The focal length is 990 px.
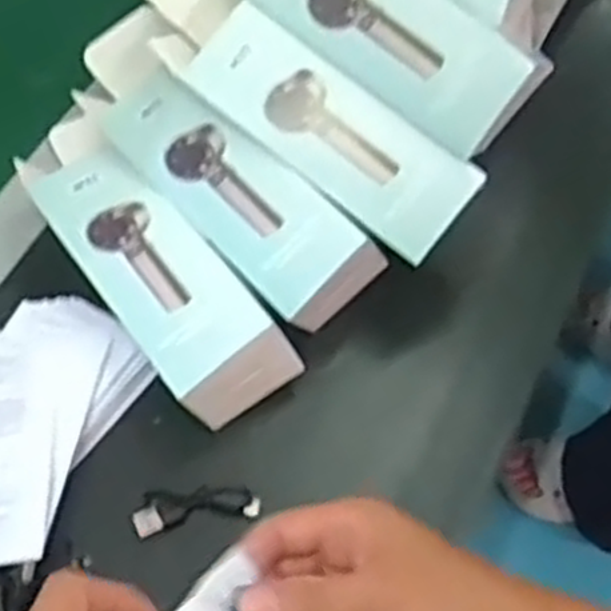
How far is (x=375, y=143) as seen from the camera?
0.528 metres

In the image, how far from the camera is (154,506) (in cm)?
50.8

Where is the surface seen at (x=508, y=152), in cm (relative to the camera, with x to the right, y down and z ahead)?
(13.7, -10.3, 66.8)

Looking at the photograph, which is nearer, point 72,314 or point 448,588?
point 448,588

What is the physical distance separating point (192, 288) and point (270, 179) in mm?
74

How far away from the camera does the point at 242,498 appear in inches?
20.40

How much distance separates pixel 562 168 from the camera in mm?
692

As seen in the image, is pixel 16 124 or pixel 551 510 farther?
pixel 551 510

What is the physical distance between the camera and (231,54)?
533mm

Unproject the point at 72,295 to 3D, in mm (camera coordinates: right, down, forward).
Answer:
(-130, -6, 557)

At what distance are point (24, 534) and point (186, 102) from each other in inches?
9.67

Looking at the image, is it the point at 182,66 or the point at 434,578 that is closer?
the point at 434,578

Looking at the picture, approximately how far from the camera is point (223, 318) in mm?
500

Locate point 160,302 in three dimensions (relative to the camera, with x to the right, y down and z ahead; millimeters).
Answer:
(-74, -2, 511)

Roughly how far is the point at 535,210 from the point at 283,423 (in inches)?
9.93

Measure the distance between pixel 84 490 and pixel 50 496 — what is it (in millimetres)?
18

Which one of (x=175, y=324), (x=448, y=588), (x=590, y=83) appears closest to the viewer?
(x=448, y=588)

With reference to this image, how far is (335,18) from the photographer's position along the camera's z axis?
0.523 m

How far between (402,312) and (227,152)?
0.501 feet

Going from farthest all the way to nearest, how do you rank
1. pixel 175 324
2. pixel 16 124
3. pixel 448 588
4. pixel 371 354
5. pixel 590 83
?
pixel 16 124, pixel 590 83, pixel 371 354, pixel 175 324, pixel 448 588

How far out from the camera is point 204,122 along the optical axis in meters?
0.549

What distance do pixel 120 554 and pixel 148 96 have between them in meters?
0.251

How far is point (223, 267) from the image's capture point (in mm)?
514
